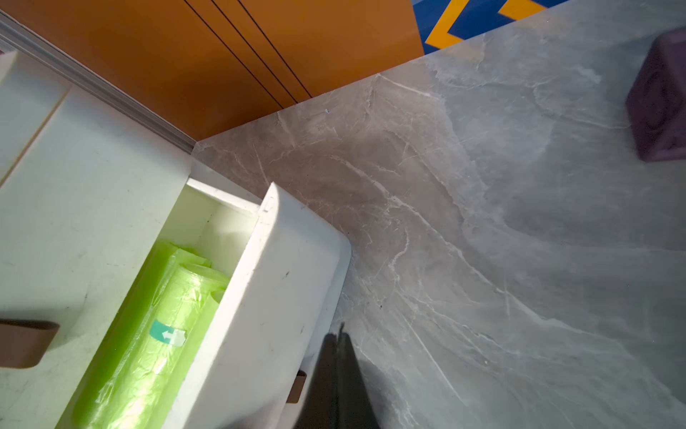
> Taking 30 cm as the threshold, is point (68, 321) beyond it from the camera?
nope
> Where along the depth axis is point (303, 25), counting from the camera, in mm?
approx. 337 mm
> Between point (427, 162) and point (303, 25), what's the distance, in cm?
approx. 25.2 cm
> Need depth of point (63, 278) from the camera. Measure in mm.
approx. 156 mm
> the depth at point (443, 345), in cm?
approx. 19.2 cm
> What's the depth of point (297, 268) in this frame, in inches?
approx. 5.8 in
